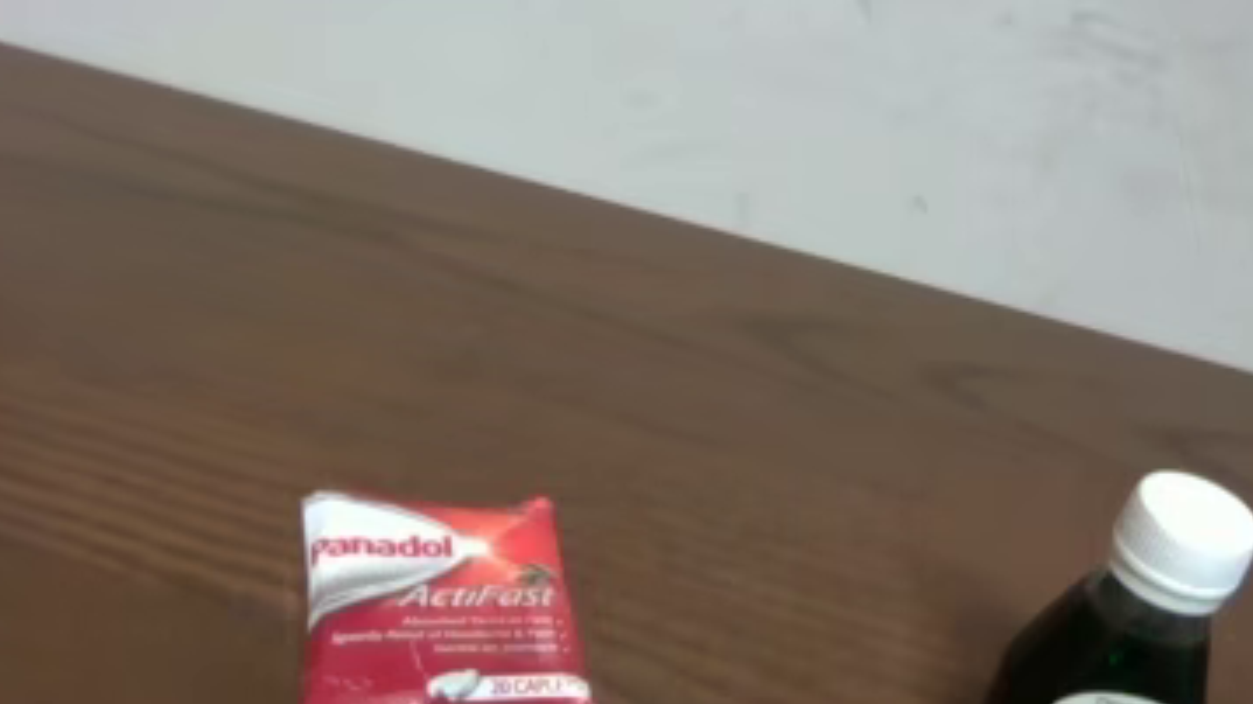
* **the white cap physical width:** 3 centimetres.
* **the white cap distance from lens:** 25 centimetres.
